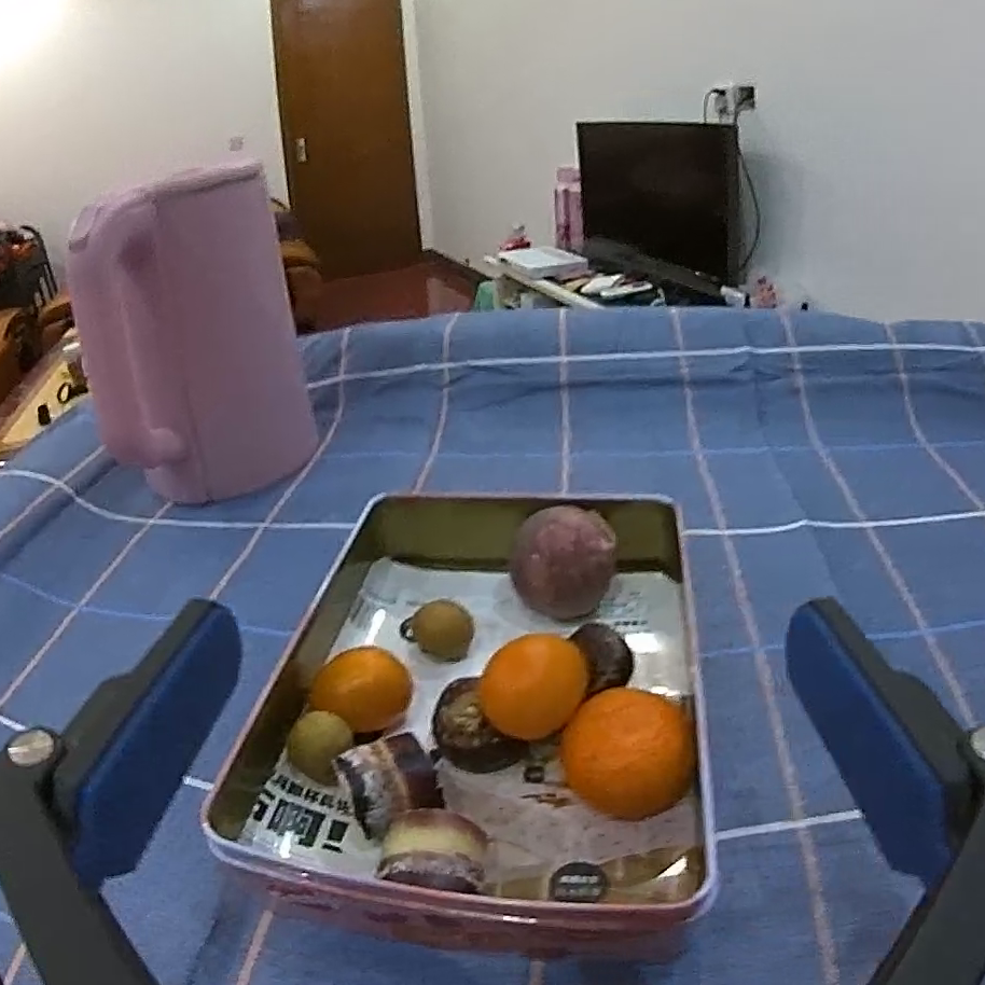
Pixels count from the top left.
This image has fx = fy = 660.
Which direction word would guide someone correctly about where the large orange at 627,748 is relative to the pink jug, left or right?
right
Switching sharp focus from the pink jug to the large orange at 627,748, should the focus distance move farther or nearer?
nearer
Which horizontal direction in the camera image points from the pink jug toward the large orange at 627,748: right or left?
right
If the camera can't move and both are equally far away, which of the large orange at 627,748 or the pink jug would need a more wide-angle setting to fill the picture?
the pink jug
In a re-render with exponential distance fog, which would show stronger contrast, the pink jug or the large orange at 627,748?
the large orange
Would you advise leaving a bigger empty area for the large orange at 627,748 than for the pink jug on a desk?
no
